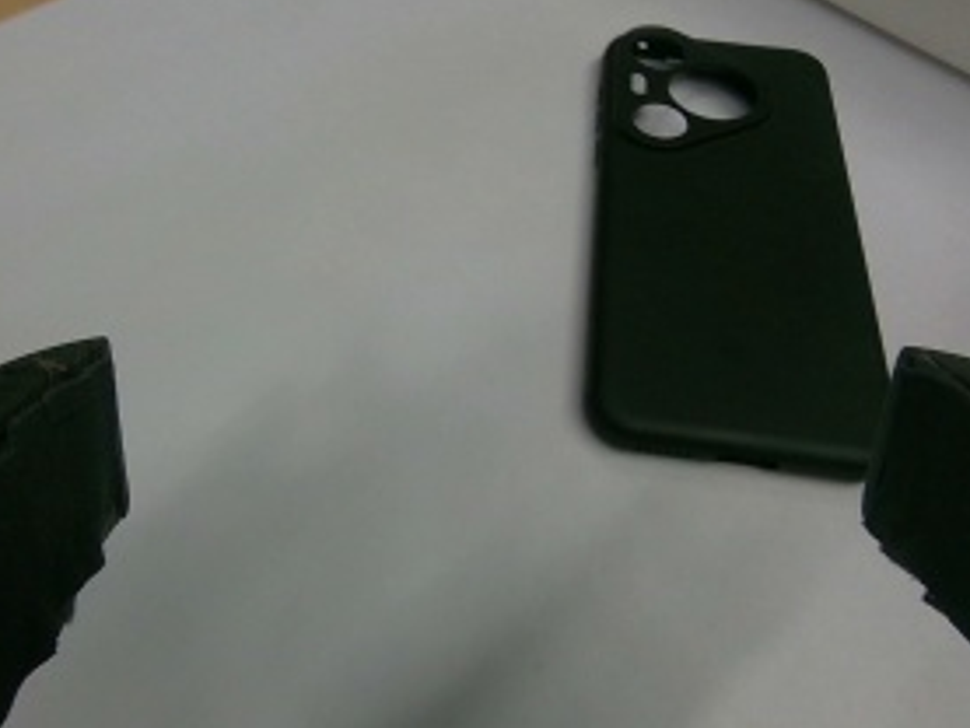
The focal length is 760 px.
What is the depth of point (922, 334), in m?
0.212
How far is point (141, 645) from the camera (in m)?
0.166
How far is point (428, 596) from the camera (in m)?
0.173
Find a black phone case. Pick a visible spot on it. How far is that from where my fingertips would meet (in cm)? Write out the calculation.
Where the fingertips would meet: at (488, 394), depth: about 11.4 cm
Black phone case: at (737, 341), depth: about 20.0 cm
Ahead = object depth - fingertip depth = 20.0 - 11.4 = 8.6 cm
Right of the fingertips: about 7.3 cm
Down from the fingertips: about -0.8 cm
Straight-line distance = sqrt(ahead^2 + right^2 + down^2) = sqrt(8.6^2 + 7.3^2 + (-0.8)^2) = 11.3 cm
